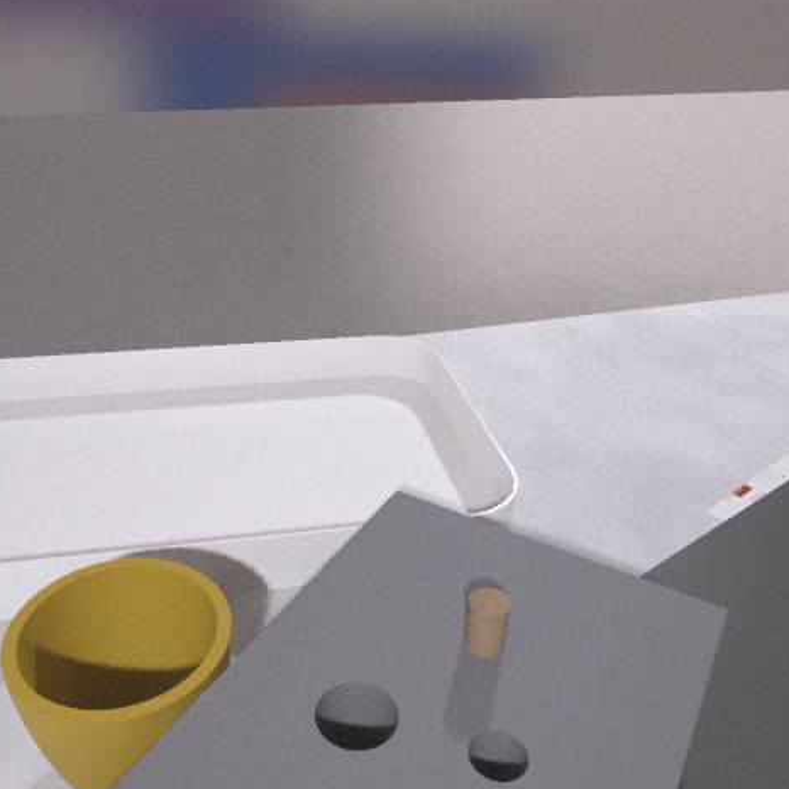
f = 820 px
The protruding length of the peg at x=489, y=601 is 16 mm.
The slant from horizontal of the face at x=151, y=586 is 85°.
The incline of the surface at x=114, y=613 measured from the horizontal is 81°.
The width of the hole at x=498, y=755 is 16 mm.
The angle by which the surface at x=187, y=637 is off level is 79°.
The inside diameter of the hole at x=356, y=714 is 23 mm.
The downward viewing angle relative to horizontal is 29°.
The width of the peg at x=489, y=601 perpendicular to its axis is 12 mm.
